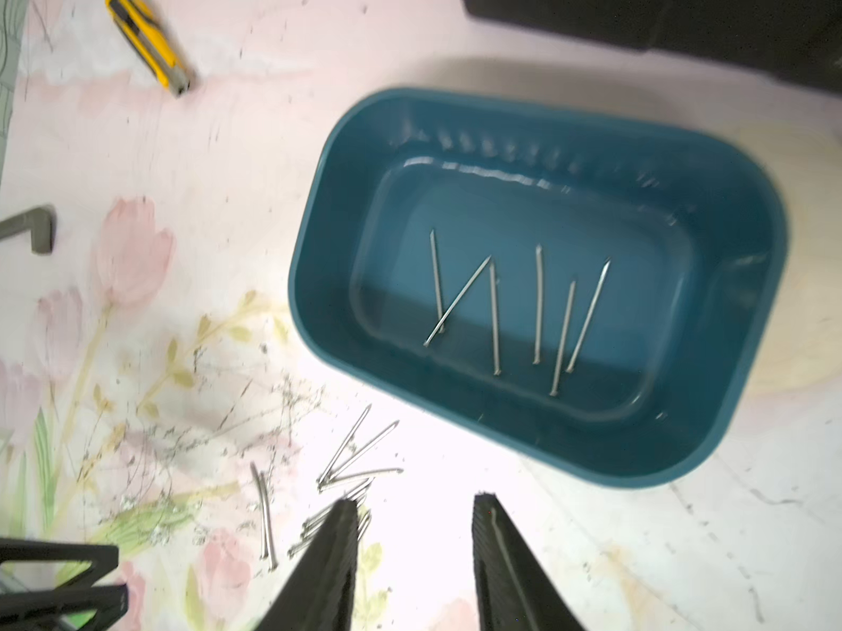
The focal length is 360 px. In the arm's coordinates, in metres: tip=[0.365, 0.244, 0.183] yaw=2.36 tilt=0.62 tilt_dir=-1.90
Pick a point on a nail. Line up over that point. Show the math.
Nail: pixel (488, 256)
Where the gripper would land: (469, 430)
Gap right in the image ≈ 0.006 m
Gap up in the image ≈ 0.102 m
Image right, in the arm's axes = (cos(yaw), sin(yaw)) = (cos(2.36), sin(2.36)) = (-0.710, 0.704)
Image up, in the arm's axes = (-sin(yaw), cos(yaw)) = (-0.704, -0.710)
Move = gap right * image right + gap up * image up = 0.006 * (-0.710, 0.704) + 0.102 * (-0.704, -0.710) = (-0.076, -0.068) m
Goal = tip + move = (0.365, 0.244) + (-0.076, -0.068) = (0.289, 0.176) m
Length of the move = sqrt((-0.076)^2 + (-0.068)^2) = 0.102 m
Lined up to begin with (within 0.02 m)? 0.102 >= 0.02, so no
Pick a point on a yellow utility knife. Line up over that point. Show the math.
Yellow utility knife: pixel (169, 69)
Where the gripper would land: (469, 430)
Gap right in the image ≈ -0.298 m
Gap up in the image ≈ 0.290 m
Image right, in the arm's axes = (cos(yaw), sin(yaw)) = (cos(2.36), sin(2.36)) = (-0.710, 0.704)
Image up, in the arm's axes = (-sin(yaw), cos(yaw)) = (-0.704, -0.710)
Move = gap right * image right + gap up * image up = -0.298 * (-0.710, 0.704) + 0.290 * (-0.704, -0.710) = (0.007, -0.416) m
Goal = tip + move = (0.365, 0.244) + (0.007, -0.416) = (0.372, -0.172) m
Length of the move = sqrt(0.007^2 + (-0.416)^2) = 0.416 m
Lined up to begin with (within 0.02 m)? 0.416 >= 0.02, so no
